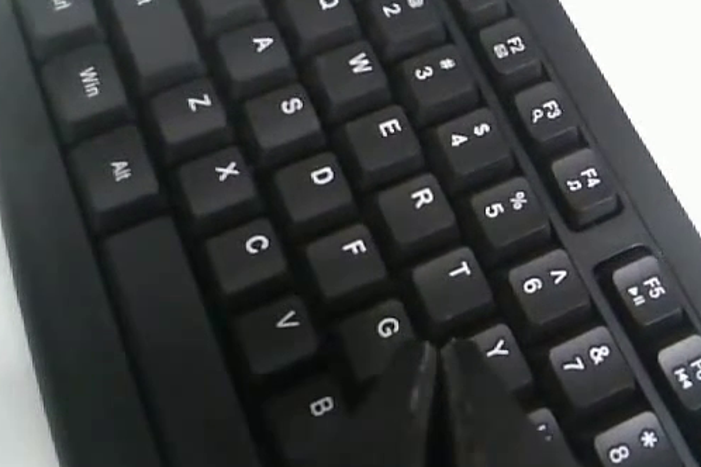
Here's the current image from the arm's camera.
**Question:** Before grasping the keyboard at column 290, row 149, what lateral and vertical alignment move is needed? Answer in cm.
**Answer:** left 3.3, then up 3.6

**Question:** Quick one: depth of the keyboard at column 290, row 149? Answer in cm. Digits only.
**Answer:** 16.0

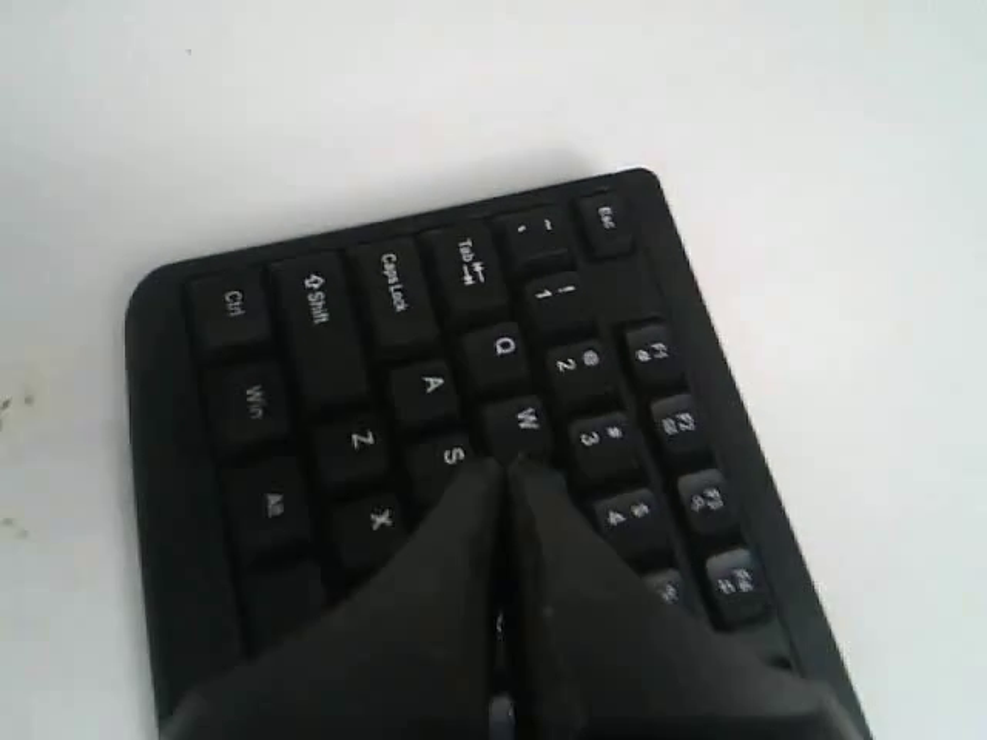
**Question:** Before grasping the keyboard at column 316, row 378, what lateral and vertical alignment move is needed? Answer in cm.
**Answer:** left 4.1, then up 0.4

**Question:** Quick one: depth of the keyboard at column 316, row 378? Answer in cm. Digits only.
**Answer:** 17.6

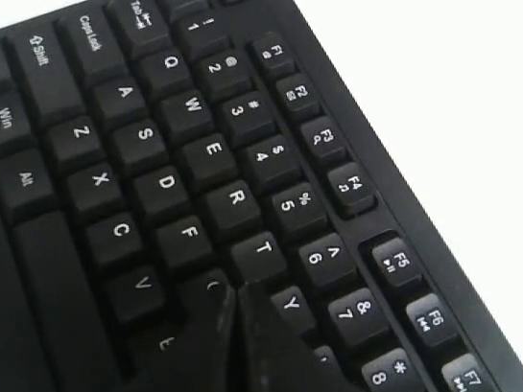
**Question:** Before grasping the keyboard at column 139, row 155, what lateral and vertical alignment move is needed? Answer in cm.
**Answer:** left 3.1, then up 3.6

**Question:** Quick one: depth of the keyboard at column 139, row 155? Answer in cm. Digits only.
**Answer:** 15.6

